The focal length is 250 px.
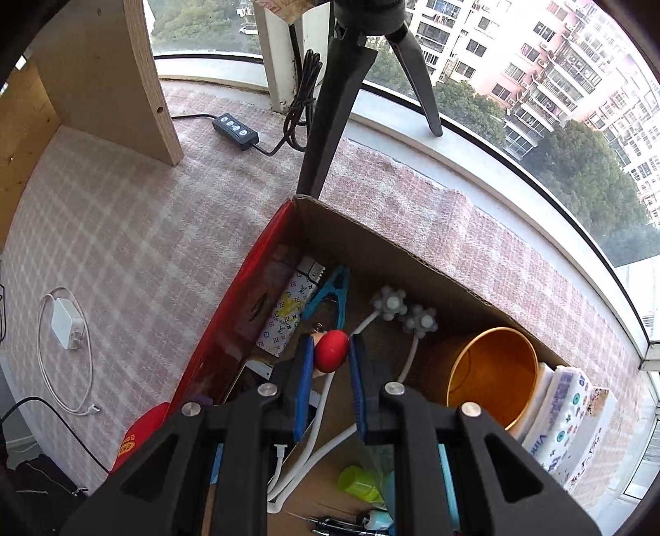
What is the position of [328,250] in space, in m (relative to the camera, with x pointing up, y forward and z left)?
(0.016, 0.176, 0.002)

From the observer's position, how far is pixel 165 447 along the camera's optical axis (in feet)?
0.159

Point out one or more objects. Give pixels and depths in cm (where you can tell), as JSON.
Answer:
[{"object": "green bottle", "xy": [359, 483], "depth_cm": 14.7}, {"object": "teal clip", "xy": [334, 289], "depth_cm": 18.7}, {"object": "red cardboard box", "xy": [248, 280], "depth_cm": 11.8}, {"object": "tissue pack", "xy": [565, 412]}, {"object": "patterned lighter", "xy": [289, 309], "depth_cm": 18.5}, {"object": "orange cup", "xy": [491, 371], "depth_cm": 15.0}]

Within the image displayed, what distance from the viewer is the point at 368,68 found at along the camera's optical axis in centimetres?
8.9

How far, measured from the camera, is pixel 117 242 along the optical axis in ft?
0.656

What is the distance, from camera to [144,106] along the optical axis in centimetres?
14.2

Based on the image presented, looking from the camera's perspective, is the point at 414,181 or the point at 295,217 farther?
the point at 414,181

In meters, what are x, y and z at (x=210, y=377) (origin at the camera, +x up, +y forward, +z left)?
(-0.061, 0.129, 0.071)

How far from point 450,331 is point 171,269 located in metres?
0.242

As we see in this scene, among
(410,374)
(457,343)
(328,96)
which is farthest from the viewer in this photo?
(410,374)

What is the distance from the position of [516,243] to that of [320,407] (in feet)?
0.810

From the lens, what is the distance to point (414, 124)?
212 millimetres

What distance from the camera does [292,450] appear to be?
0.549 ft

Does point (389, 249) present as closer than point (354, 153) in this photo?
Yes

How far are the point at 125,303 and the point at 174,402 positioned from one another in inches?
6.21

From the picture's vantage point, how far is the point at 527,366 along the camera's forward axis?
118 mm

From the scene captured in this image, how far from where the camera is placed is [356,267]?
175 millimetres

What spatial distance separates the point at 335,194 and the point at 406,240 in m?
0.073
